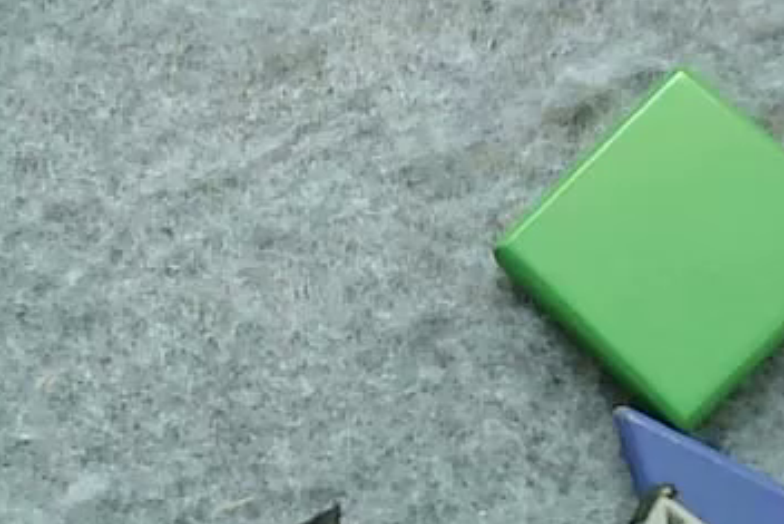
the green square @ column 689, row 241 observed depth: 12.8cm
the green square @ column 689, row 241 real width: 3.5cm
